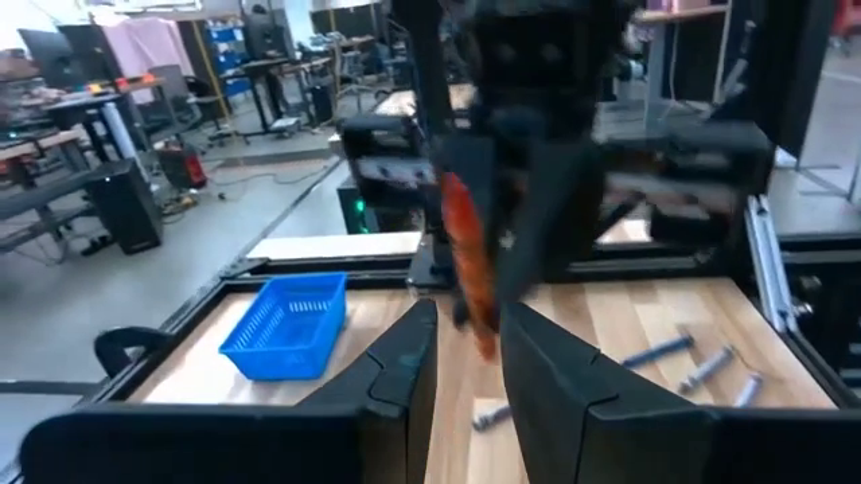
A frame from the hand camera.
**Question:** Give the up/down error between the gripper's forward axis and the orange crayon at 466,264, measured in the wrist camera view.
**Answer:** 0.4 centimeters up

